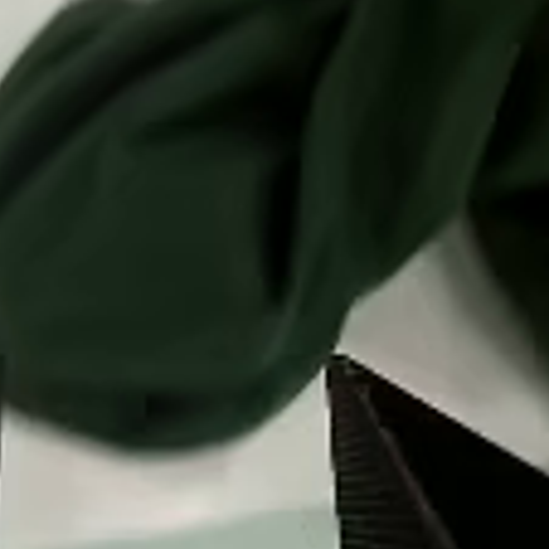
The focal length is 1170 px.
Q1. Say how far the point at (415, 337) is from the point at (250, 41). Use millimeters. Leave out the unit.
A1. 104

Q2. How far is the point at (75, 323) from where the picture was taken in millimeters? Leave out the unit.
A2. 309

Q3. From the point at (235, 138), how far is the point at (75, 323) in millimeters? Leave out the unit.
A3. 68

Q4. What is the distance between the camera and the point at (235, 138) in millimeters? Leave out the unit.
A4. 325

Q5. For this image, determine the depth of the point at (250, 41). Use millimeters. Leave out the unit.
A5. 325

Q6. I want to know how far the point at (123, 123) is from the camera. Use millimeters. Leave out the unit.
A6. 316

